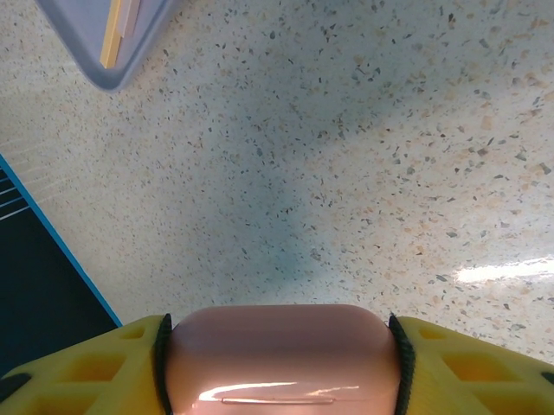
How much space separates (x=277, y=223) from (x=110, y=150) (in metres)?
0.18

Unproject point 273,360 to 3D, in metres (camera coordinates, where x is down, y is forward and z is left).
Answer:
(0.033, 0.073, 0.001)

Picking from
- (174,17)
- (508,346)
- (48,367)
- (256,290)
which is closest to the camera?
(48,367)

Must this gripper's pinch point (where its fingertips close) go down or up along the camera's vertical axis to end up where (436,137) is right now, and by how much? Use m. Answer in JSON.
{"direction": "up", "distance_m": 0.065}

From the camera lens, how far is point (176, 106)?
8.72 inches

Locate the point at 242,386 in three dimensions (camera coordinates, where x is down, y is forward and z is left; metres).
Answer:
(0.038, 0.073, 0.008)

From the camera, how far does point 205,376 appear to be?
0.07 meters

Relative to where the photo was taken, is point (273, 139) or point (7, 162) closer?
point (273, 139)

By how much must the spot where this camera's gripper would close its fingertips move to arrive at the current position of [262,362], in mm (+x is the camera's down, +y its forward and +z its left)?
(-2, -20, 5)

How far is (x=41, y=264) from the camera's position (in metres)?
0.56

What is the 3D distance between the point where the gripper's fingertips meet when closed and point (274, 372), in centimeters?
2.0

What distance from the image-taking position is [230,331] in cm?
7.8

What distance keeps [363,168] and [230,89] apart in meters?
0.09

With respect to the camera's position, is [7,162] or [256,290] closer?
[256,290]

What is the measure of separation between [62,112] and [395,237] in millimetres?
319

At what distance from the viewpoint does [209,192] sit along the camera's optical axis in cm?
24.4

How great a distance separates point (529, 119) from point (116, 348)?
145 millimetres

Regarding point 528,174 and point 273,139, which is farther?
point 273,139

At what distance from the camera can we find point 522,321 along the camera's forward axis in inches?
6.04

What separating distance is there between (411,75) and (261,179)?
0.10 metres

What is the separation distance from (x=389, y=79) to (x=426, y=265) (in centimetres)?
9.2

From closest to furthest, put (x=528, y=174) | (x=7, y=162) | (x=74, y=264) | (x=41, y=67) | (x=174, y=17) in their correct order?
1. (x=528, y=174)
2. (x=174, y=17)
3. (x=41, y=67)
4. (x=7, y=162)
5. (x=74, y=264)

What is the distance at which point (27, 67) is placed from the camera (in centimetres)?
31.6

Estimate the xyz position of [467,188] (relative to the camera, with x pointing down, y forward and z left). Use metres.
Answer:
(-0.010, 0.140, -0.079)

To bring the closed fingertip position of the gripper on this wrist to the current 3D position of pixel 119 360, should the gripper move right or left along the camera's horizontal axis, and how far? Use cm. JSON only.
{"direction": "left", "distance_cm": 3.4}

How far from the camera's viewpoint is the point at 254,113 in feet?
0.61

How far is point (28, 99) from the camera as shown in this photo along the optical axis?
1.140ft
